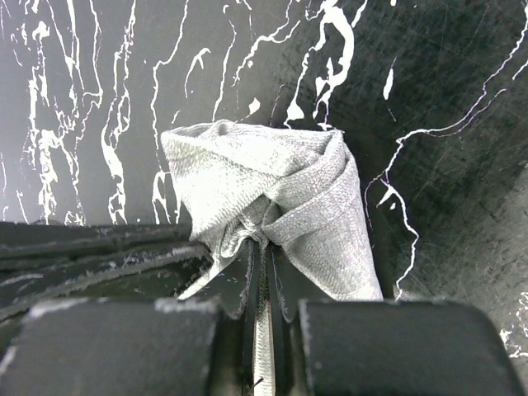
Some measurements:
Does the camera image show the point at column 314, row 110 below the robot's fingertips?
no

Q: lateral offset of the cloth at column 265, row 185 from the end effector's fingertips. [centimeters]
right: 0.1

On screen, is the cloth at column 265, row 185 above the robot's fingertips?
yes

